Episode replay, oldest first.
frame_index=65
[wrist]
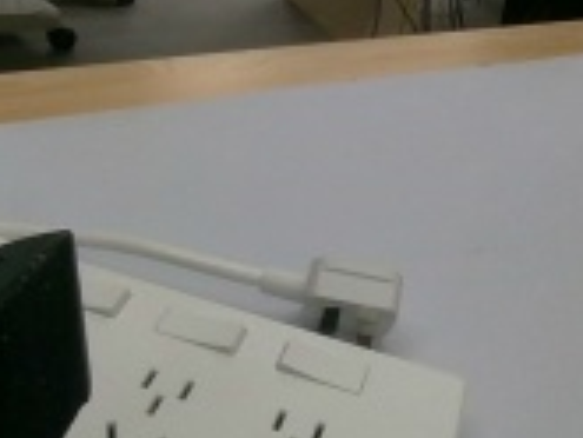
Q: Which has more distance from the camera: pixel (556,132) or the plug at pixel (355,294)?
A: Pixel (556,132).
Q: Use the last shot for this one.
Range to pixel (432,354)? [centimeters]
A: Around 30.5 cm.
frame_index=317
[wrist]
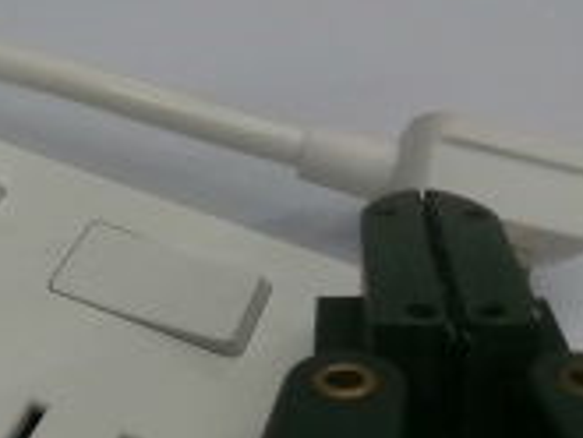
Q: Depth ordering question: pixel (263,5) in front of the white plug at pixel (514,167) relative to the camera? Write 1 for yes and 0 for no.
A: 0
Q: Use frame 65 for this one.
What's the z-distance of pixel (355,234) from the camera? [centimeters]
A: Around 36.4 cm.
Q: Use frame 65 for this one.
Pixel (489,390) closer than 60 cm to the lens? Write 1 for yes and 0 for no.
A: 1
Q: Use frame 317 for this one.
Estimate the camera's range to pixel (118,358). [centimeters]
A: Around 10.6 cm.
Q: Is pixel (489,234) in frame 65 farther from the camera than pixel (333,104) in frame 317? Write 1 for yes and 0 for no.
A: 1
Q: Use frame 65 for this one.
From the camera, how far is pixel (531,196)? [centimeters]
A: Around 40.6 cm.
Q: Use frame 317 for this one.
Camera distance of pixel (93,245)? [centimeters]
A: Around 11.7 cm.
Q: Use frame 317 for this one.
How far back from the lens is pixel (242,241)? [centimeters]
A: Around 12.2 cm.
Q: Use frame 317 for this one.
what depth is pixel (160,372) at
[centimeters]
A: Around 10.5 cm.
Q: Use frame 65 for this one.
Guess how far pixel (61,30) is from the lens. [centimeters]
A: Around 190.6 cm.
